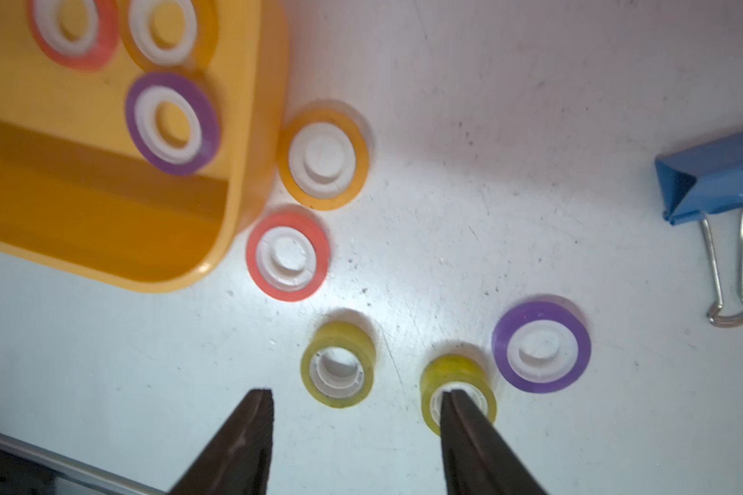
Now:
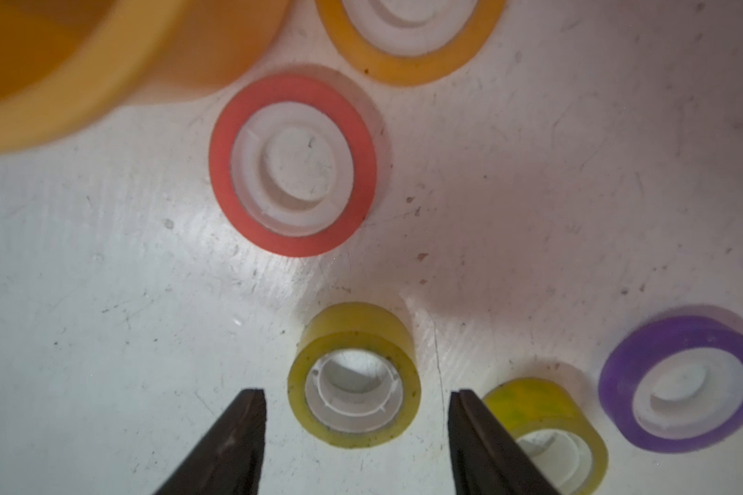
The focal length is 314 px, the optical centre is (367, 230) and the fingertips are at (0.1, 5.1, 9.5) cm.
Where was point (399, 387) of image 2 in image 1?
[361, 367]
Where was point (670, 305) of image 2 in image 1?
[518, 297]
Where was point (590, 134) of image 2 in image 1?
[436, 211]
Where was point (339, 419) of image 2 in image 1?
[333, 391]
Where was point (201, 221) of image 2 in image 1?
[246, 289]
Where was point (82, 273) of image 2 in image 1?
[190, 326]
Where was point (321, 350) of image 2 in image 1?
[315, 352]
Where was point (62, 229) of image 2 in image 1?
[179, 304]
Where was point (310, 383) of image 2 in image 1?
[313, 372]
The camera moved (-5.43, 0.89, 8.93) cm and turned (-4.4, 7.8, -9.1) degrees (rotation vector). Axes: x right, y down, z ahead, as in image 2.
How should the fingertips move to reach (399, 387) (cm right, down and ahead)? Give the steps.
Same point in image 1: (361, 367)
Lens distortion: small
Without the rotation = (361, 367) rotated by (4.4, -7.8, 9.1) degrees = (299, 335)
Parallax in x = 299 - 399 = -100 px
Pixels from centre = 299 - 367 = -68 px
Depth = (focal length × move right - pixels from centre × move ahead) / parallax = (314 × (-5.43) - (-68) × 8.93) / (-100) = (-1705.02 - (-607.24)) / (-100) = -1097.78 / (-100) = 11.0 cm
Right of the camera ≈ 1.1 cm
Down from the camera ≈ 5.2 cm
From the fingertips = (right, down, depth) - fingertips = (1.1, 5.2, 11.0) - (0.1, 5.1, 9.5) = (1.0, 0.1, 1.5) cm
Between the fingers? maybe
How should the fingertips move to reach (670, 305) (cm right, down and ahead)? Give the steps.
Same point in image 1: (518, 297)
Lens distortion: small
Without the rotation = (518, 297) rotated by (4.4, -7.8, 9.1) degrees = (457, 288)
Parallax in x = 457 - 670 = -213 px
Pixels from centre = 457 - 367 = 90 px
Depth = (focal length × move right - pixels from centre × move ahead) / parallax = (314 × (-5.43) - 90 × 8.93) / (-213) = (-1705.02 - 803.7) / (-213) = -2508.72 / (-213) = 11.8 cm
Right of the camera ≈ 11.5 cm
Down from the camera ≈ 2.7 cm
From the fingertips = (right, down, depth) - fingertips = (11.5, 2.7, 11.8) - (0.1, 5.1, 9.5) = (11.4, -2.4, 2.3) cm
Between the fingers? no
